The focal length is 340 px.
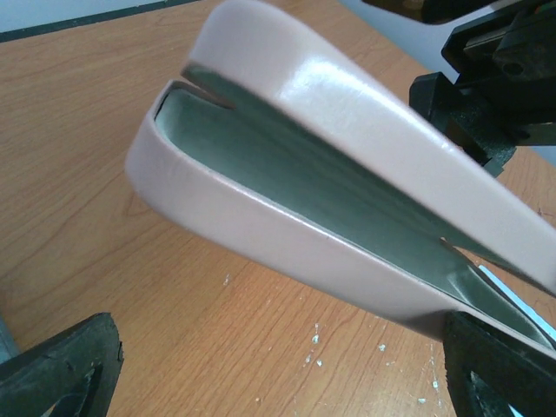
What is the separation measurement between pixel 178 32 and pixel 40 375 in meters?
0.417

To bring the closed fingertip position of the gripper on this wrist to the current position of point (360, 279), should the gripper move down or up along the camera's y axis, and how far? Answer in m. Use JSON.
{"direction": "up", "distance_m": 0.019}

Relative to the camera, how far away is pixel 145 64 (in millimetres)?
347

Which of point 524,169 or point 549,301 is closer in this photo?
point 549,301

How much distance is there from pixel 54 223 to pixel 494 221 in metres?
0.249

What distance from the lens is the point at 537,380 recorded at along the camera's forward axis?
0.060 m

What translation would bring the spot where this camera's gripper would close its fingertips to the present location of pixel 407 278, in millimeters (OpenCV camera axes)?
(30, -18, -14)

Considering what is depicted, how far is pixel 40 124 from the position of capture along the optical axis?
0.864 ft

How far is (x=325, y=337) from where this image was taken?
10.12 inches

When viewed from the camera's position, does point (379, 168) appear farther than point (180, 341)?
No

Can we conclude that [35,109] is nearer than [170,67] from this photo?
Yes

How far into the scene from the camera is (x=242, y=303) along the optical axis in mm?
247

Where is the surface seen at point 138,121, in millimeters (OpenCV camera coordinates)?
(-122, -79, 303)

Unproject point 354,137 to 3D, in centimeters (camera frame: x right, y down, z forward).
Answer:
(1.5, -1.4, 6.4)

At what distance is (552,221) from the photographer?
19.34 inches

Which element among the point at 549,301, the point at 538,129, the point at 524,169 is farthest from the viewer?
the point at 524,169

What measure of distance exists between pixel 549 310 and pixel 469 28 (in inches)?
14.41

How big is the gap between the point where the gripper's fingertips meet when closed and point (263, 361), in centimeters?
15.2

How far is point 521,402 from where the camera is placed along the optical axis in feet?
0.210

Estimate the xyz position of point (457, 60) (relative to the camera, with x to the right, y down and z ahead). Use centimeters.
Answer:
(9.1, -7.5, 16.8)

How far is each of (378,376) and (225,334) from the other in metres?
0.122

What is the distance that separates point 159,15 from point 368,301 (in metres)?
0.439

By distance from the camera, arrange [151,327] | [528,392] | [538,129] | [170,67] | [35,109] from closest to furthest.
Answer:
[528,392]
[538,129]
[151,327]
[35,109]
[170,67]

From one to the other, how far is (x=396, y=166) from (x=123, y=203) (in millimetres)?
232

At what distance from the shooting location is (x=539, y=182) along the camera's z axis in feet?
1.785

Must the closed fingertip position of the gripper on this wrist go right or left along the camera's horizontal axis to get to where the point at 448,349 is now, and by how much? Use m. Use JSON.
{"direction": "right", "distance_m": 0.045}

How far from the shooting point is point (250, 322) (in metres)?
0.242
